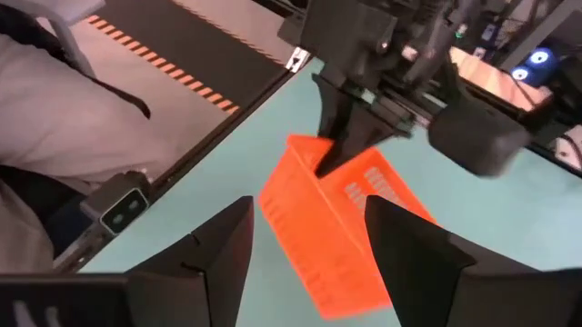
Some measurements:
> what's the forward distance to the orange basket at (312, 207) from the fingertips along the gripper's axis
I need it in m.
0.061
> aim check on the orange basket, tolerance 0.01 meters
No
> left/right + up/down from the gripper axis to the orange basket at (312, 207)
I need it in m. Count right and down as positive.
0.003, 0.031
